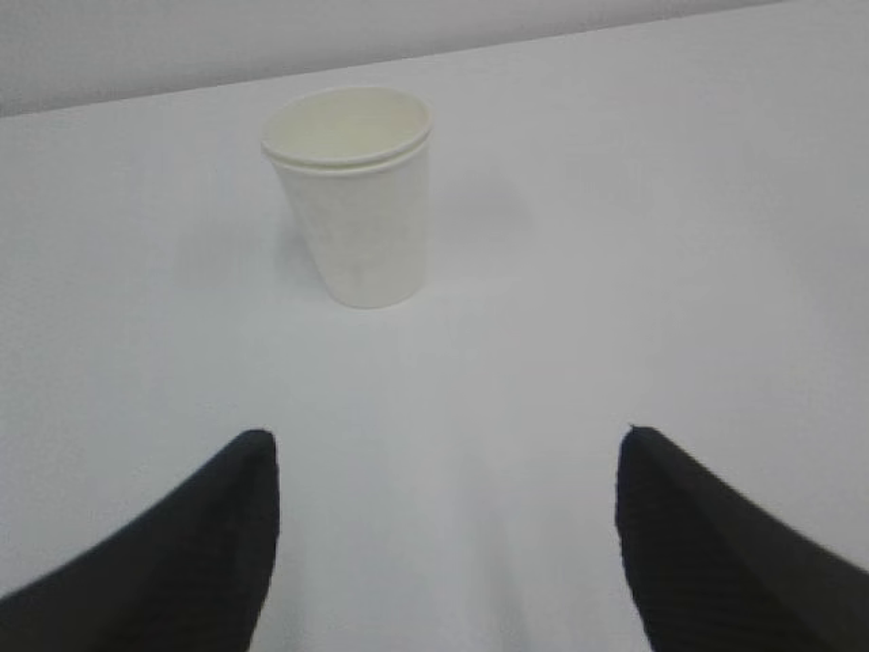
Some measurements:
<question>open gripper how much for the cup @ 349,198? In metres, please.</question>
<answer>0.063 metres</answer>
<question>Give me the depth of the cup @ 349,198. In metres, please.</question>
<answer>0.277 metres</answer>
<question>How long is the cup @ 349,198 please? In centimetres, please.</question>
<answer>10.1 centimetres</answer>
